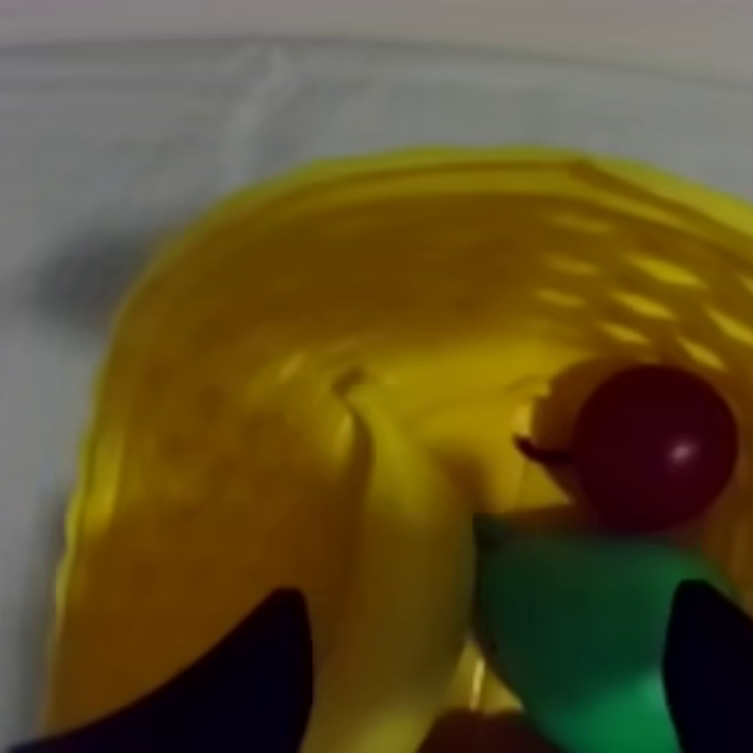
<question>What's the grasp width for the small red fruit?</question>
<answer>2.1 inches</answer>
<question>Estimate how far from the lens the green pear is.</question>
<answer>8.1 inches</answer>
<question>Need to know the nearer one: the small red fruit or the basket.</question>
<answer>the basket</answer>
